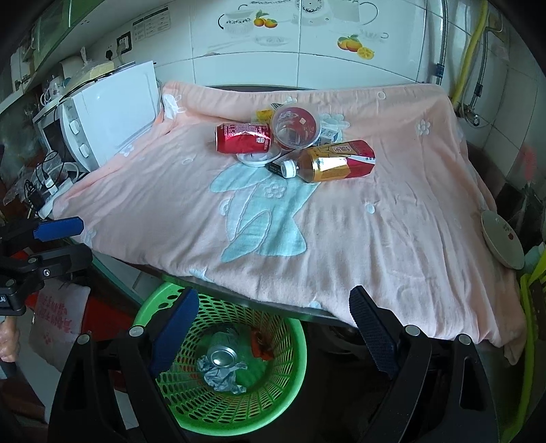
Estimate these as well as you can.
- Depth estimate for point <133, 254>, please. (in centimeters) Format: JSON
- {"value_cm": 25.3}
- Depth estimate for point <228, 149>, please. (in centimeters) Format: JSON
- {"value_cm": 38.0}
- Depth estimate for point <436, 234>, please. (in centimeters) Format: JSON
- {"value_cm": 30.0}
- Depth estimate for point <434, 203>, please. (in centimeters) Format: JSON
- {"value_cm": 35.4}
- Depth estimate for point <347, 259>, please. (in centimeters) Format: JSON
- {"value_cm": 26.9}
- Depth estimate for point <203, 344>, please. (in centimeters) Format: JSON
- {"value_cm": 43.8}
